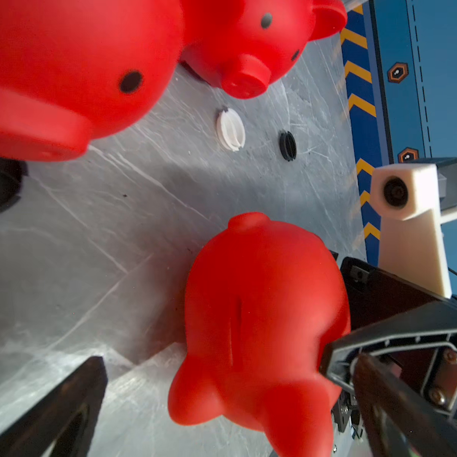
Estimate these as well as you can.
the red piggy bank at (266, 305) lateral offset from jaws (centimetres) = 1.7 right
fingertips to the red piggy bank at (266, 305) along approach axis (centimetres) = 3.3
